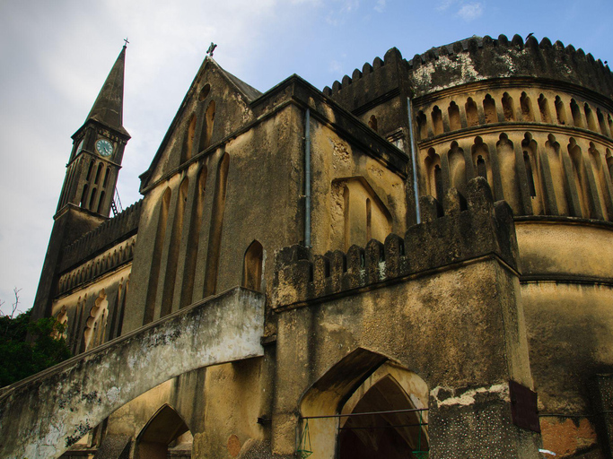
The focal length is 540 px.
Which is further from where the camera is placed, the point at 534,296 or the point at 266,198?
the point at 534,296

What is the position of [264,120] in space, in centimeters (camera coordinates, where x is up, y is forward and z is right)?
(191, 949, -74)

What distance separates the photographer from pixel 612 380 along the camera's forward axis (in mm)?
9261

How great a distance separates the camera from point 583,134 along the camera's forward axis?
1245 centimetres

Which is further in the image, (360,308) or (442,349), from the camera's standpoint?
(360,308)

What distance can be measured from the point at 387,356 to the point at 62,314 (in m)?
20.2

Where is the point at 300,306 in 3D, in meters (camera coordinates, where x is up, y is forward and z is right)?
(-1.03, 7.28, -0.08)

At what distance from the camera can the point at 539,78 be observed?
12.7 m

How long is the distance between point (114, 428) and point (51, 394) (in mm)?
4338

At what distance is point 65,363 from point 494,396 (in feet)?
16.5

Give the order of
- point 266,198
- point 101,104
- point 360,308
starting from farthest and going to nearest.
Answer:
point 101,104 → point 266,198 → point 360,308

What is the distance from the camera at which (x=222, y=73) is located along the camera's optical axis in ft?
37.1

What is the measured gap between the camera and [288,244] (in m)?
8.05

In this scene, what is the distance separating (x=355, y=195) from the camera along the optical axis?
32.3 ft

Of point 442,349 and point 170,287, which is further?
point 170,287

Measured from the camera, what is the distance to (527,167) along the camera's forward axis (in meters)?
12.2

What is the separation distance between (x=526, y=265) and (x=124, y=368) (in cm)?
815

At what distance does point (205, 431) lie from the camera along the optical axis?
8.15 m

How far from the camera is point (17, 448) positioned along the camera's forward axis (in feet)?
19.9

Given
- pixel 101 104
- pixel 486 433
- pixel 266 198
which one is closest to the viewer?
pixel 486 433

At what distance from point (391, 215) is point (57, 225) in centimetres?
2037

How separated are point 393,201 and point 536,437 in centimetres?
633

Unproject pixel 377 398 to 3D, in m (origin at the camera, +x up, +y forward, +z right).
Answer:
(-3.78, 12.09, 1.58)
